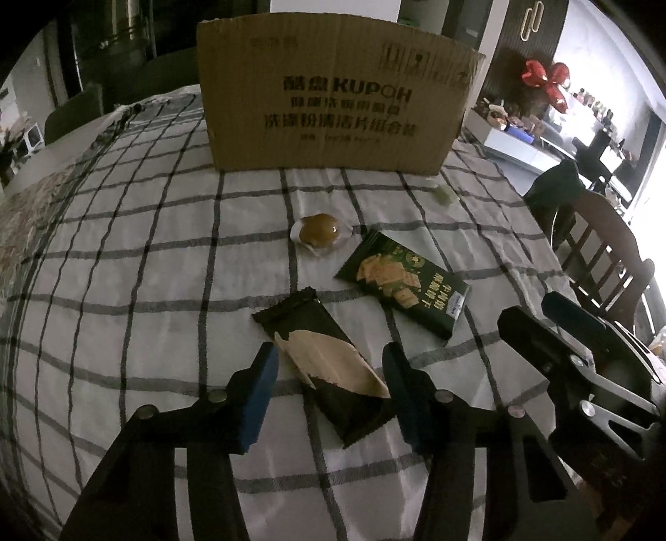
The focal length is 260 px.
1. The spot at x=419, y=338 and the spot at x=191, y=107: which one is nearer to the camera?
spot at x=419, y=338
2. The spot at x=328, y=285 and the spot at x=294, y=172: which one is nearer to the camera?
spot at x=328, y=285
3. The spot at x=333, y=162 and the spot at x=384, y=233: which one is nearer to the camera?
spot at x=384, y=233
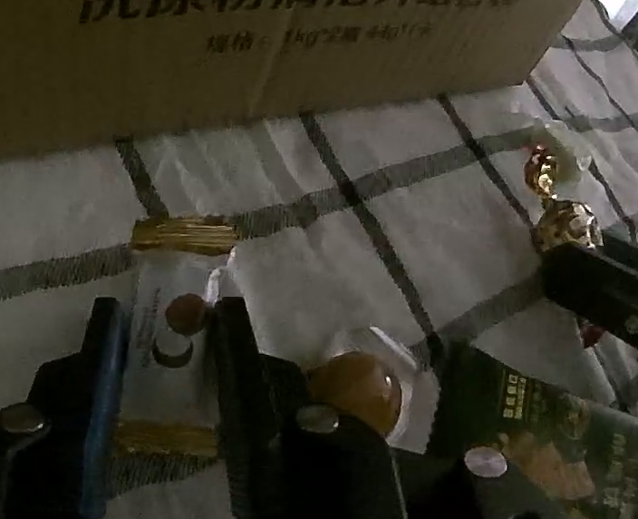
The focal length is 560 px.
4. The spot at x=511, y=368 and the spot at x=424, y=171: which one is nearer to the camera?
spot at x=511, y=368
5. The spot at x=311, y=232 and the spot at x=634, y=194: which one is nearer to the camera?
spot at x=311, y=232
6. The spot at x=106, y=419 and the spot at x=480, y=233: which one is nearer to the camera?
spot at x=106, y=419
